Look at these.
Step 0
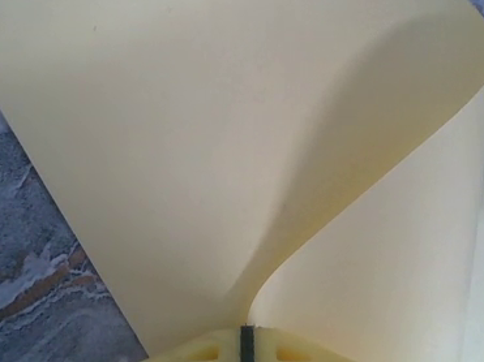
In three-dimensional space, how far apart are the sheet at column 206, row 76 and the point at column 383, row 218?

49 mm

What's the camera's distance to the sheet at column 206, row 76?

94 mm

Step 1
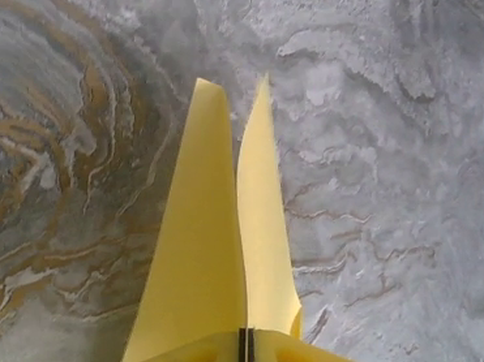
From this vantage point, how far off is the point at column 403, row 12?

222 mm

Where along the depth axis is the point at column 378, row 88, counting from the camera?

211 mm

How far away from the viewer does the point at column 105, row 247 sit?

124 mm

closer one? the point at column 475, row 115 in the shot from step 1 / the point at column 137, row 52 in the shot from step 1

The point at column 137, row 52 in the shot from step 1

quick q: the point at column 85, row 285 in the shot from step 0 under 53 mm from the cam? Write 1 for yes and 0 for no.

0

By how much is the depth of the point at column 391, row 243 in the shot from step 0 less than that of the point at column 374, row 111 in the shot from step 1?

100 mm

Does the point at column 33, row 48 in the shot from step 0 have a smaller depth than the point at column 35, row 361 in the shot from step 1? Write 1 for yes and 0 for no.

1

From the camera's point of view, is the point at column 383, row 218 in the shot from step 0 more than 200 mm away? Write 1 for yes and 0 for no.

0

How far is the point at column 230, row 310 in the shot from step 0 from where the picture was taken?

97 mm

